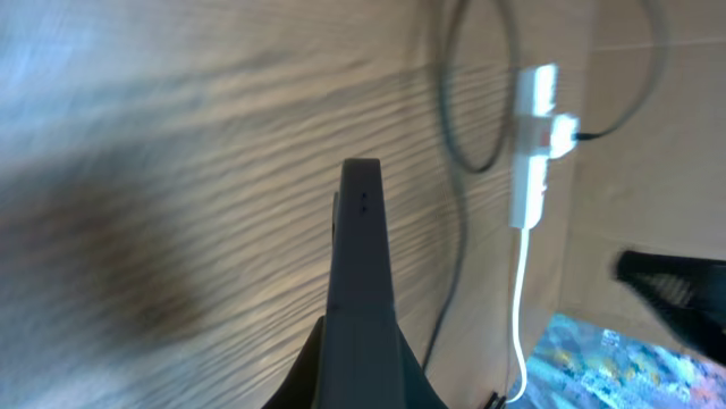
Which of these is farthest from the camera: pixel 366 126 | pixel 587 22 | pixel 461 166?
pixel 587 22

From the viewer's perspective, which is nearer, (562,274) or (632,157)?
(632,157)

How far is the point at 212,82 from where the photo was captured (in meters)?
0.160

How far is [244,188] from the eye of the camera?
18.1cm

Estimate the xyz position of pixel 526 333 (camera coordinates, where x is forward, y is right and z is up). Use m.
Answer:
(0.689, 0.306, -0.241)

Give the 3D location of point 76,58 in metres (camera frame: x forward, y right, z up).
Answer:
(0.123, -0.097, 0.050)

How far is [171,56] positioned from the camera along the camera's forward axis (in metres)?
0.146

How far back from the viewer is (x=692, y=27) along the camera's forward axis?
0.620m

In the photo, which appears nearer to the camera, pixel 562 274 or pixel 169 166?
pixel 169 166

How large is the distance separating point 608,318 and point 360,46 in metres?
0.895

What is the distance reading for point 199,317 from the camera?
0.173m

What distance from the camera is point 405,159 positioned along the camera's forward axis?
28.4cm

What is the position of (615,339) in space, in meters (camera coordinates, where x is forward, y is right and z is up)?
(0.834, 0.574, -0.306)

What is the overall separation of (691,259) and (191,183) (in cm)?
31.4

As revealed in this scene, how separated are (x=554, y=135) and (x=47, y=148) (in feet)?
1.466

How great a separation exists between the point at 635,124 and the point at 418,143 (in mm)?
641

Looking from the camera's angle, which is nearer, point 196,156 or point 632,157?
point 196,156

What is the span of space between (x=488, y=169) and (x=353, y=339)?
38.0 centimetres

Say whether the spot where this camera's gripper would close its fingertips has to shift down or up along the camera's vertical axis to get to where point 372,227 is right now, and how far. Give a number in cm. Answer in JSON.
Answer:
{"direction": "up", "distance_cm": 2.8}

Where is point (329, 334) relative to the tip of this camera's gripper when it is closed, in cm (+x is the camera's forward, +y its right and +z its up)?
(-2.8, -0.5, 1.0)

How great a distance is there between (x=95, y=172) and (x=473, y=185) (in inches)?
13.18

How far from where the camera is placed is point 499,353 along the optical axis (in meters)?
0.568

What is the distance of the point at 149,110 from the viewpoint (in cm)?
14.3

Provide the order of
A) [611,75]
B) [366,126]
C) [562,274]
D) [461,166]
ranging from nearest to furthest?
[366,126] < [461,166] < [611,75] < [562,274]

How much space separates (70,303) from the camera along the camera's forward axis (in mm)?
133

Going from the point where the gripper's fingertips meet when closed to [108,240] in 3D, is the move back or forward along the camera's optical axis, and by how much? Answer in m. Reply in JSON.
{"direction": "forward", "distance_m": 0.044}

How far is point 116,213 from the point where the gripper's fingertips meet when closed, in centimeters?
10.8
